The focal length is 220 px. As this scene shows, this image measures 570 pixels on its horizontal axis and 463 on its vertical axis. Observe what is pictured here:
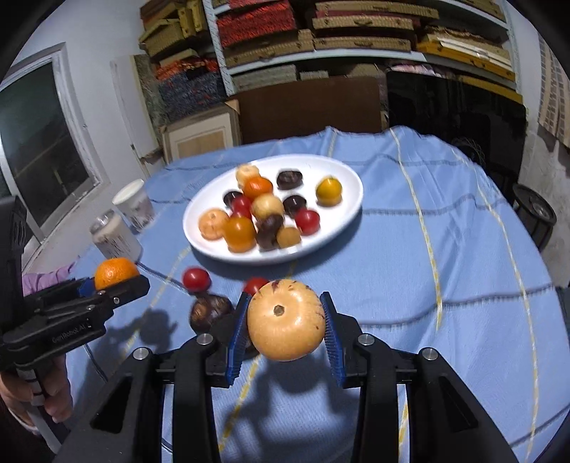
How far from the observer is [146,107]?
3.670 ft

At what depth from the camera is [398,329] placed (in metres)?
0.164

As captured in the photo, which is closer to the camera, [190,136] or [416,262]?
[416,262]

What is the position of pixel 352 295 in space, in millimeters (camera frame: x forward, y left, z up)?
(200, -63, -51)

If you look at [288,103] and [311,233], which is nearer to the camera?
[311,233]

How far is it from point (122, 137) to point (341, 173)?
1497mm

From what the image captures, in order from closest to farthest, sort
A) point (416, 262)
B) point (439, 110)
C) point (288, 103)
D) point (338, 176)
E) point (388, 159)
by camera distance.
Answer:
point (416, 262) < point (338, 176) < point (388, 159) < point (288, 103) < point (439, 110)

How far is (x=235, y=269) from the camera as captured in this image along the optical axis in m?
0.251

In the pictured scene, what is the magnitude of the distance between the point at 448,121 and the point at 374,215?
2.697 metres

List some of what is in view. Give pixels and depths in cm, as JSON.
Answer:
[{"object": "table", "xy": [445, 256], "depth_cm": 19.1}, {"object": "tan round fruit", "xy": [286, 320], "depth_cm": 9.4}]

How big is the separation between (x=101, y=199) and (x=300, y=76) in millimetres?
1421

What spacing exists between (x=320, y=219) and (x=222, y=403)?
0.217 meters

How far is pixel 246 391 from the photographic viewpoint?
0.489 feet

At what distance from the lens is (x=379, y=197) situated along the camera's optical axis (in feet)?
0.987

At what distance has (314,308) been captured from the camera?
9.7 centimetres

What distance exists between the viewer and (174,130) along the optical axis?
124.4 centimetres

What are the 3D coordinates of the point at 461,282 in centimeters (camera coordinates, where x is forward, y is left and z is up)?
(17.2, -18.2, -4.1)

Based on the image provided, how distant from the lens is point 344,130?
1.085 meters
